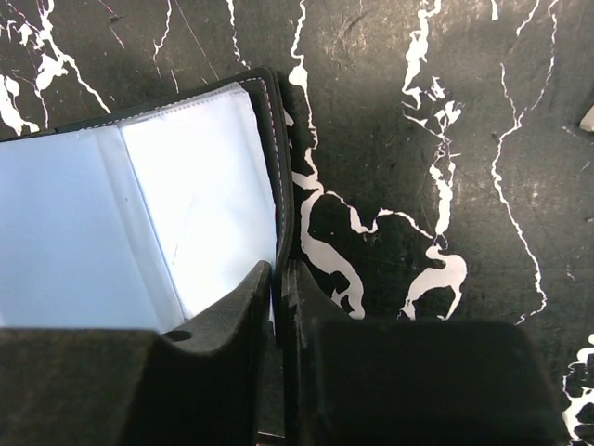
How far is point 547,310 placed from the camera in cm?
13.5

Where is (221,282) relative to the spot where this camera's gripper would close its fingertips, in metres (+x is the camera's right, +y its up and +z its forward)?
(-0.026, -0.008, 0.012)

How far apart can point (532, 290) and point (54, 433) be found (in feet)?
0.490

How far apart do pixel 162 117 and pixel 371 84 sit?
0.083 meters

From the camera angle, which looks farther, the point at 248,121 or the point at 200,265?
the point at 200,265

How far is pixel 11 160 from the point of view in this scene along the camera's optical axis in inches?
6.41

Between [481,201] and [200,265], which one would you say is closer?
[481,201]

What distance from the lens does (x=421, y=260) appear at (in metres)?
0.141

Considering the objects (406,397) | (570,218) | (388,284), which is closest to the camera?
(406,397)

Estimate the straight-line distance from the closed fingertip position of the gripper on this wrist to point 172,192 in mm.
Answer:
54

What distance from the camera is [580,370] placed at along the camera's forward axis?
0.138 m

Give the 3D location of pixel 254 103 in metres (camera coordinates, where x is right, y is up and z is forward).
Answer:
(-0.016, 0.046, 0.137)

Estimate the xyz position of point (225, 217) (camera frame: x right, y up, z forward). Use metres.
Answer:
(-0.030, 0.004, 0.151)

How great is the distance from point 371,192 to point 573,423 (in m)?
0.112

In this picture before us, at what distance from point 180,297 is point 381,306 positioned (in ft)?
0.300

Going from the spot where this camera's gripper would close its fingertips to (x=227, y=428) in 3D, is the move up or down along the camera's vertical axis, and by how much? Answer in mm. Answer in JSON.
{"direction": "down", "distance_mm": 20}

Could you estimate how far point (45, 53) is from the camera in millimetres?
155

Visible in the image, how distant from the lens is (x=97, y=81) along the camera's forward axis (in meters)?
0.152

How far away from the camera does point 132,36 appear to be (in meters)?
0.142

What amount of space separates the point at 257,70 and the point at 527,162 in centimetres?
9.9

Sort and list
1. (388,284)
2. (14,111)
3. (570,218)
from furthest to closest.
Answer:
1. (14,111)
2. (388,284)
3. (570,218)

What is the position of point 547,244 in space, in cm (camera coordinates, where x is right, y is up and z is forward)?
(8.8, -0.6, 12.7)

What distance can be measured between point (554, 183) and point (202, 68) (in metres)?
0.132

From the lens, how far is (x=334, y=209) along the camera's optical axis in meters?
0.144

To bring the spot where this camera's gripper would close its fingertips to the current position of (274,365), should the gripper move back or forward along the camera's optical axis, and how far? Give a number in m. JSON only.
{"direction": "forward", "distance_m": 0.028}

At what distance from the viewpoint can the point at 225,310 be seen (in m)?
0.091
